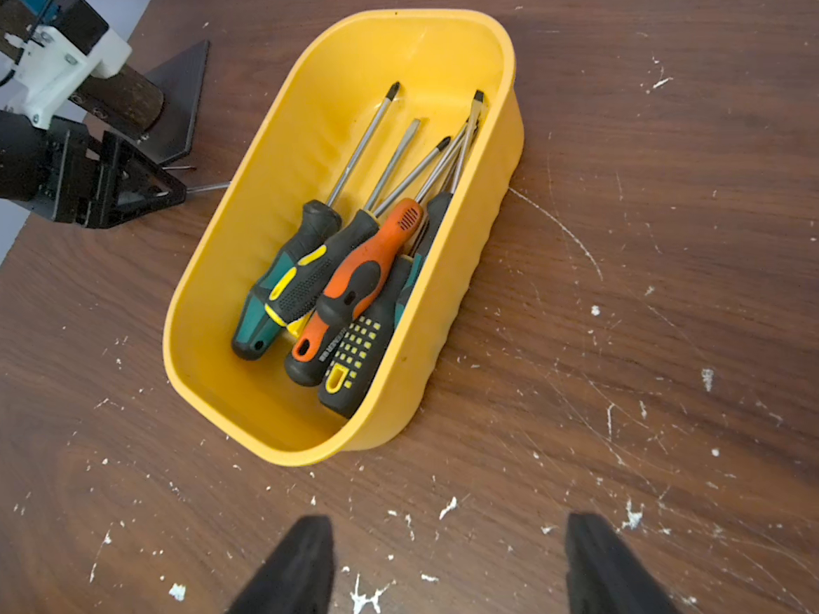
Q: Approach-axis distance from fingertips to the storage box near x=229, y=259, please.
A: 21.7 centimetres.
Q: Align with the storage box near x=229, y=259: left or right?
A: Left.
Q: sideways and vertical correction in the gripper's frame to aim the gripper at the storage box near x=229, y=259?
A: 13.2 centimetres to the left, 4.2 centimetres down.
